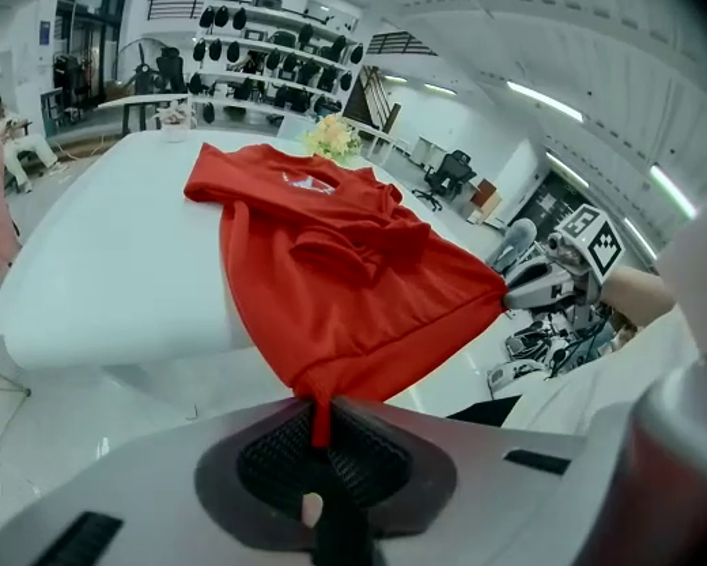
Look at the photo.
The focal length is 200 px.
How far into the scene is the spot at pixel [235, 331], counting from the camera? Estimated at 0.150 metres.
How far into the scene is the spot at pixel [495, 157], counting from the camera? Estimated at 4.100 metres.
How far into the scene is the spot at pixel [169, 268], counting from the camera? Estimated at 0.150 metres.
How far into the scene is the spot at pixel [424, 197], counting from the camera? Estimated at 3.828 metres.
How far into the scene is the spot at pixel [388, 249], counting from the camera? Estimated at 0.245 metres.
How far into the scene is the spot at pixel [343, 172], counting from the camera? Estimated at 0.416 metres.
